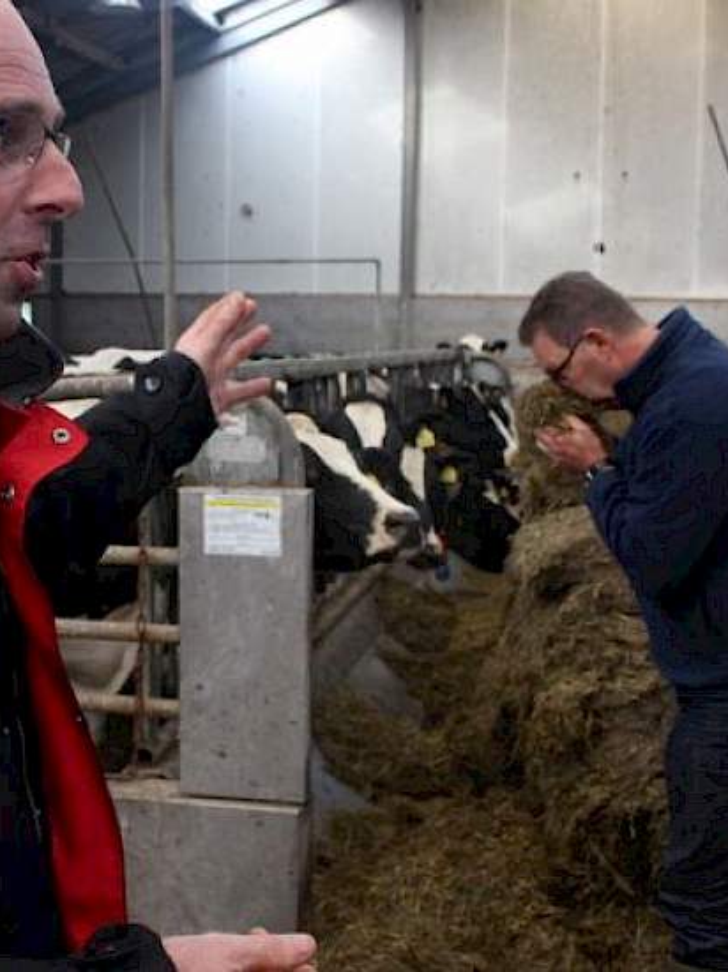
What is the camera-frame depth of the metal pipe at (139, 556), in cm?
406.1
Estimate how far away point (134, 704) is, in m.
4.10
